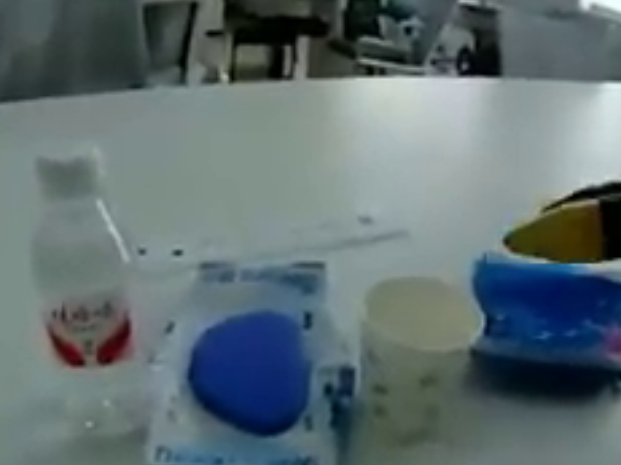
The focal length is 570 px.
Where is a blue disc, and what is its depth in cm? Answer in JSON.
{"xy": [251, 377], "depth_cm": 35.2}
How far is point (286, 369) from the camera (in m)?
0.361
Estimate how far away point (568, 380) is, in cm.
37.7
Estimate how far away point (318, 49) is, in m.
3.089
